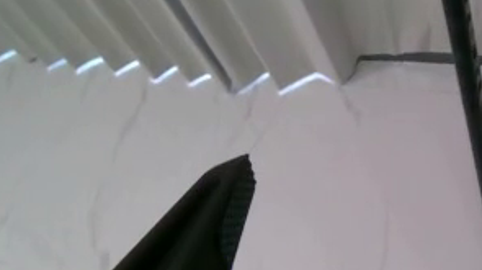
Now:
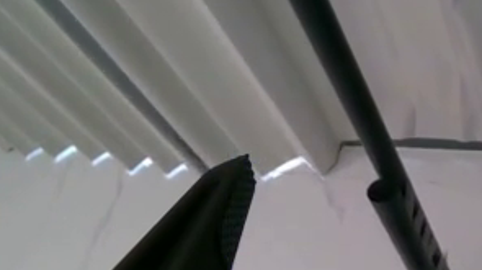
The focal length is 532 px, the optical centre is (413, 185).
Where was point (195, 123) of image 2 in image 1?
[226, 28]
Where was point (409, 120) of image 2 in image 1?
[424, 36]
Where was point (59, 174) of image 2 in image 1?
[82, 85]
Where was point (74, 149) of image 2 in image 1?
[99, 60]
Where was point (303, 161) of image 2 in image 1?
[320, 75]
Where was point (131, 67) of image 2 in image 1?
out of view
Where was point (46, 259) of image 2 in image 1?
[75, 155]
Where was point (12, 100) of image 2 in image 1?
[45, 6]
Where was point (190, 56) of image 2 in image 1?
out of view
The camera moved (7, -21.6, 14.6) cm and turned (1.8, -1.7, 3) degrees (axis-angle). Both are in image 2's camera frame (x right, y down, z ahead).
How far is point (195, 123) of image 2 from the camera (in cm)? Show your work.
In image 1: (226, 28)
Lens distortion: small
Corrected for the turn = (226, 28) rotated by (-1.8, 1.7, -3) degrees = (238, 57)
Shift in y = 57 - 123 = -66 px
Pixels from centre = 57 - 185 = -128 px
Depth = (focal length * move down - pixels from centre * move ahead) / shift = (532 * (-21.6) - (-128) * 14.6) / (-66) = (-11491.2 - (-1868.8)) / (-66) = -9622.4 / (-66) = 145.8 cm
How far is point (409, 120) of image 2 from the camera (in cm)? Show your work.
In image 1: (424, 36)
Lens distortion: small
Corrected for the turn = (424, 36) rotated by (-1.8, 1.7, -3) degrees = (432, 53)
Shift in y = 53 - 120 = -67 px
Pixels from centre = 53 - 185 = -132 px
Depth = (focal length * move down - pixels from centre * move ahead) / shift = (532 * (-21.6) - (-132) * 14.6) / (-67) = (-11491.2 - (-1927.2)) / (-67) = -9564 / (-67) = 142.7 cm
